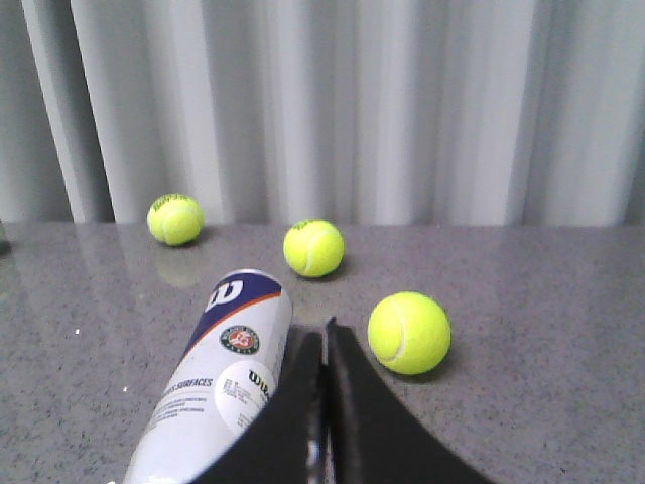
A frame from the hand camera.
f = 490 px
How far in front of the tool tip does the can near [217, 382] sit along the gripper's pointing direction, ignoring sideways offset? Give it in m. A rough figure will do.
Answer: approximately 0.16 m
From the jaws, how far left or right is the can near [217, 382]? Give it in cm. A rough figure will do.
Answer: left 7 cm
